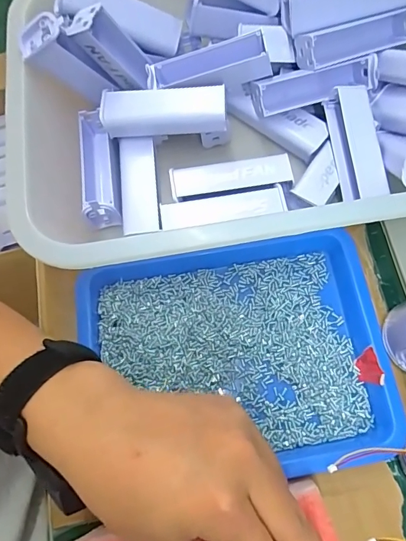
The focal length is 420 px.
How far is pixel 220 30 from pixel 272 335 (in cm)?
26.9

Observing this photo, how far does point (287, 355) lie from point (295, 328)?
23mm

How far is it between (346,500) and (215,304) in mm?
166

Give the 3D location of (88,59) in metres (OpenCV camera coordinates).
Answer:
(-0.092, -0.170, 0.342)

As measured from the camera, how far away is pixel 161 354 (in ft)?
1.053

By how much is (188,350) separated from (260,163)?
16.6cm

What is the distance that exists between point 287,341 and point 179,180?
0.158m

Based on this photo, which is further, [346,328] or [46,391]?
[346,328]

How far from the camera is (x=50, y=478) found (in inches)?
9.74

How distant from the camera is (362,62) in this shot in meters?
0.335

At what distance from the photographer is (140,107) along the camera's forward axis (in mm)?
347

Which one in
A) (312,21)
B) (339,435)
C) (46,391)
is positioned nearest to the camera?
(46,391)

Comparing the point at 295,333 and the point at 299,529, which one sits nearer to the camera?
the point at 299,529

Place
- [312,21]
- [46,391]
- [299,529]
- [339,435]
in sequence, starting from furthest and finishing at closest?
[312,21] → [339,435] → [46,391] → [299,529]

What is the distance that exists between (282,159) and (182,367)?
190mm

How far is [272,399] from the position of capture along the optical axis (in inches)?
12.34

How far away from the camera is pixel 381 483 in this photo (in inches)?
11.55

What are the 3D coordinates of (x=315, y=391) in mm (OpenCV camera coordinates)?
(84, 90, 309)

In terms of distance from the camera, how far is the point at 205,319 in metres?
0.330

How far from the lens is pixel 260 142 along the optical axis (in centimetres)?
38.5

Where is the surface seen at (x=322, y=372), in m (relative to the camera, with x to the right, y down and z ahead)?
(0.090, 0.077, 0.312)

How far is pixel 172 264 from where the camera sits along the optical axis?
0.338 meters

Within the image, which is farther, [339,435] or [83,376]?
[339,435]
